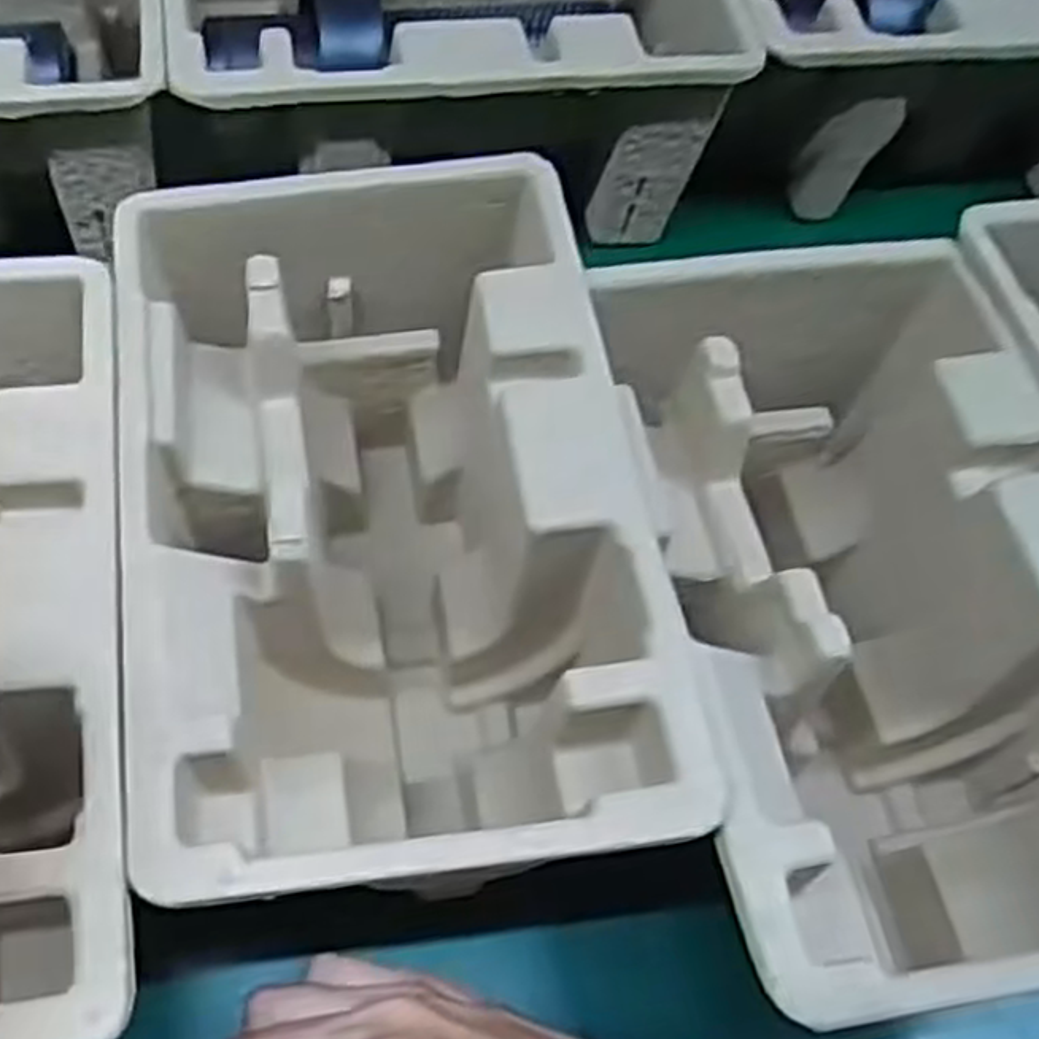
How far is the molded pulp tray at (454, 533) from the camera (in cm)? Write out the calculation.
Endpoints: (413, 165), (413, 891)
Actual size ≈ 23.2 cm
Size in pixels = 891 - 165 = 726 px
Focal length ≈ 1160 px
Depth = focal length × actual size / size in pixels = 1160 × 23.2 / 726 = 37.1 cm
